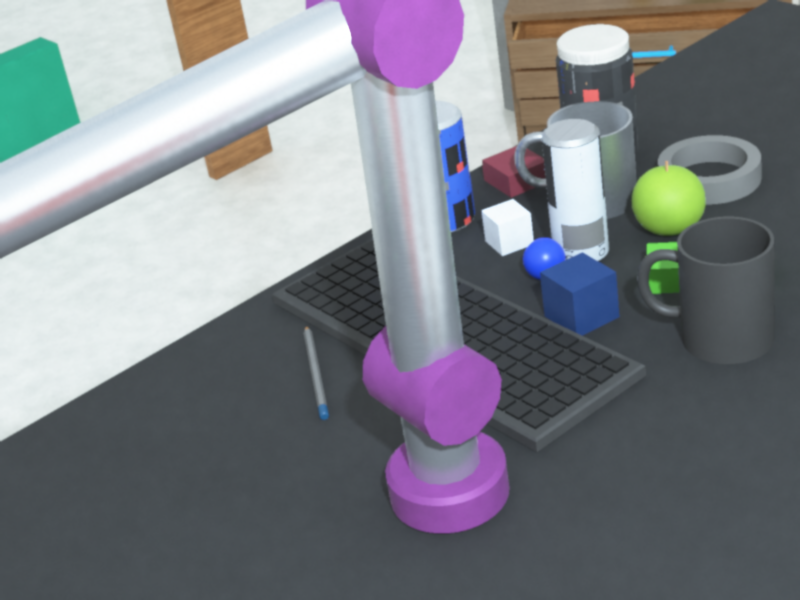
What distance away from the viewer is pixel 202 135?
0.900m

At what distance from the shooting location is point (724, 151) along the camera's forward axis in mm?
1501

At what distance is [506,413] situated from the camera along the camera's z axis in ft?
3.876

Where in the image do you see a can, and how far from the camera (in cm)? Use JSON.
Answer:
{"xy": [576, 187], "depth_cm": 132.8}

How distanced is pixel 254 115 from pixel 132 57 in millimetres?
3734

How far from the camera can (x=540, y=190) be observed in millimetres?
1515

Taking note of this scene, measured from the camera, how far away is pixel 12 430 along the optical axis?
290.5cm

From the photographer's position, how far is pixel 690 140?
4.950ft

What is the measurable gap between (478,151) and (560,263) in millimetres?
2359

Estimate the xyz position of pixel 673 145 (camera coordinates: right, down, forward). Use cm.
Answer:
(28.4, -16.0, 150.5)

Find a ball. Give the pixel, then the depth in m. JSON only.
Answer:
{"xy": [542, 256], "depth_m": 1.343}

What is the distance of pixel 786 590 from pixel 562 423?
9.39 inches

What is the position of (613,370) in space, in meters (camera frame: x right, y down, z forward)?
(0.178, 0.059, 1.206)

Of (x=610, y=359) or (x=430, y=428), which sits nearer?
(x=430, y=428)

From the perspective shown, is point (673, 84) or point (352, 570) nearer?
point (352, 570)

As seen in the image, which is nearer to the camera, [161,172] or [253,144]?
[161,172]

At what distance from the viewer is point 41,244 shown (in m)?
3.554

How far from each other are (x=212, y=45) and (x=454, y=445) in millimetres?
2646

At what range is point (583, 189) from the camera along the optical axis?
4.362ft
